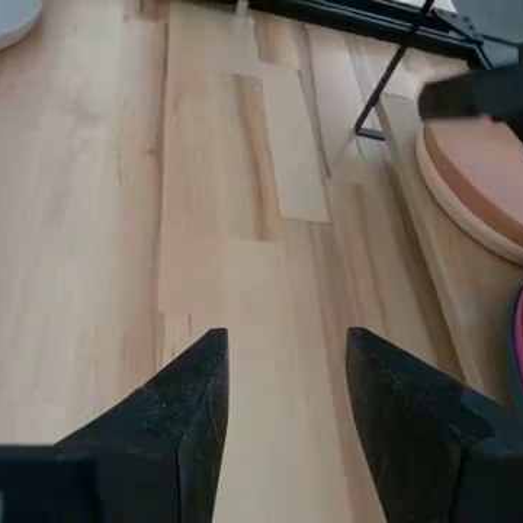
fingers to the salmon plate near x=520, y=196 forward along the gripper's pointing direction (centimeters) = 24
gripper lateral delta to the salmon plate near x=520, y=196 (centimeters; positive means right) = 19
